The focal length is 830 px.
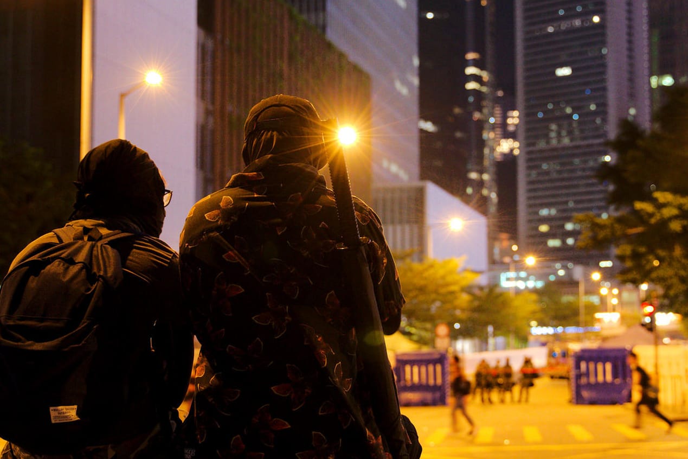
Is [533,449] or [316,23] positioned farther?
[316,23]

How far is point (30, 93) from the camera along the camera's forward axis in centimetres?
2891

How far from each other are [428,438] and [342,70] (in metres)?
38.1

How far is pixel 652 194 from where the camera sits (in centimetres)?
2947

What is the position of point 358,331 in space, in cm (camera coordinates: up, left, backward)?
(-28, -4, -224)

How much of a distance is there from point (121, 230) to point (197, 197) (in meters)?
33.1

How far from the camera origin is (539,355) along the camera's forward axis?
54.3m

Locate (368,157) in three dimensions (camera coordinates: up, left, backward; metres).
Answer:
(5.22, -1.81, -60.41)

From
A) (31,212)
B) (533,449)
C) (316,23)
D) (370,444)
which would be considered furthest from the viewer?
(316,23)

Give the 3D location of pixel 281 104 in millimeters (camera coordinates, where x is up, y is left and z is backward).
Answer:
(361, 182, -2398)

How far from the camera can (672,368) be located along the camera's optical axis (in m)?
25.1

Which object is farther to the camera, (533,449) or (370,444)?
(533,449)

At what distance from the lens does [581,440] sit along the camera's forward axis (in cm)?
1549

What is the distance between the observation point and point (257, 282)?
2252 millimetres

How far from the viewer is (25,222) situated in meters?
26.2

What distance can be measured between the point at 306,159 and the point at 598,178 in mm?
31065

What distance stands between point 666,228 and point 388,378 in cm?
2726

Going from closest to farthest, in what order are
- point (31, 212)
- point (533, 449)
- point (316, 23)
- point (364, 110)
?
point (533, 449) → point (31, 212) → point (364, 110) → point (316, 23)

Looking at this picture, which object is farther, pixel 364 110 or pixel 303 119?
pixel 364 110

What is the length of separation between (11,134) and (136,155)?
28596 mm

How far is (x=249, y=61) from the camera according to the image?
39.8m

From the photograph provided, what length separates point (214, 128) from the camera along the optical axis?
121 ft

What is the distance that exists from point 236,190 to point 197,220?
141 mm
